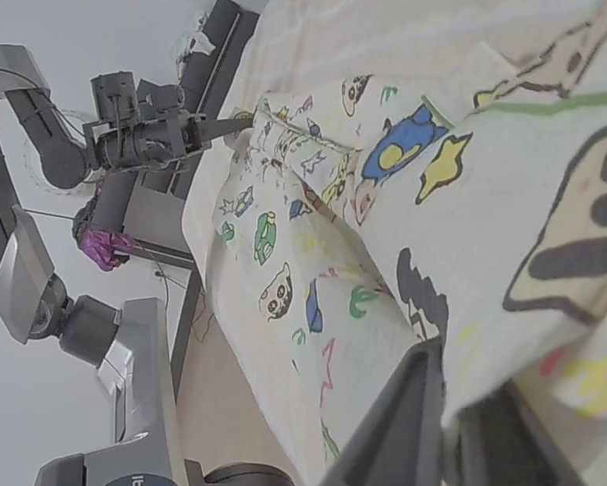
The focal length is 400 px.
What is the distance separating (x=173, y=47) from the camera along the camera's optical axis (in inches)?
91.89

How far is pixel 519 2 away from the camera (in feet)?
0.50

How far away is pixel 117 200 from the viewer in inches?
89.20

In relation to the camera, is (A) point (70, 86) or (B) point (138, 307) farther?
(A) point (70, 86)

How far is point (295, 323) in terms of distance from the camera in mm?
285

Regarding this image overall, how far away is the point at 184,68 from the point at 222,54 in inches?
9.46

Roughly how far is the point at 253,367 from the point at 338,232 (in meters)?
0.22

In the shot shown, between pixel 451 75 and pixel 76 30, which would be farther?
pixel 76 30

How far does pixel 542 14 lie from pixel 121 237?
95.71 inches

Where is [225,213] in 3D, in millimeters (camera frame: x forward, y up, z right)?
(534, 35, -99)

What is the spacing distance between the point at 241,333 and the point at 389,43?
31.3 cm

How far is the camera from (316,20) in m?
0.46

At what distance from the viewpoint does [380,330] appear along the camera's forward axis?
150 millimetres

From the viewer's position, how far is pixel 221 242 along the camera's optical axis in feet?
1.93

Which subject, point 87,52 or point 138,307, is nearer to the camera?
point 138,307

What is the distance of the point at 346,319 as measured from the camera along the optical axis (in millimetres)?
167

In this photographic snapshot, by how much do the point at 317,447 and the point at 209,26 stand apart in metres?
2.49

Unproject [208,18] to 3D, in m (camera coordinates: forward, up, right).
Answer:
(2.243, 1.288, -0.641)

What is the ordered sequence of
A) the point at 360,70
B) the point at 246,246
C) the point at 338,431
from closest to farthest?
the point at 338,431
the point at 360,70
the point at 246,246

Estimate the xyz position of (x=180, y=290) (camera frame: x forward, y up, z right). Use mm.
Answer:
(2812, -326, -814)

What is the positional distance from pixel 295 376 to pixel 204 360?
2268 millimetres

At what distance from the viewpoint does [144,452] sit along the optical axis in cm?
35.5

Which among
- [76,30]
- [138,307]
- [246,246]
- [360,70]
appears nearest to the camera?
[360,70]
